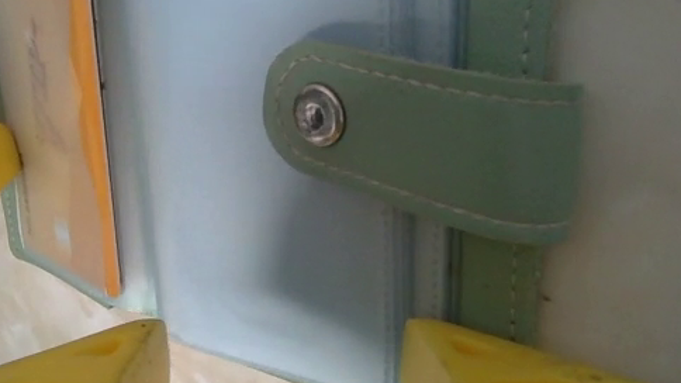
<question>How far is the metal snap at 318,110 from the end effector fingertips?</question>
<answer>That's about 4.0 cm.</answer>
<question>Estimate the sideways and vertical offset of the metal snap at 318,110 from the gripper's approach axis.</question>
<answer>Move 0.5 cm to the right and 3.8 cm up.</answer>
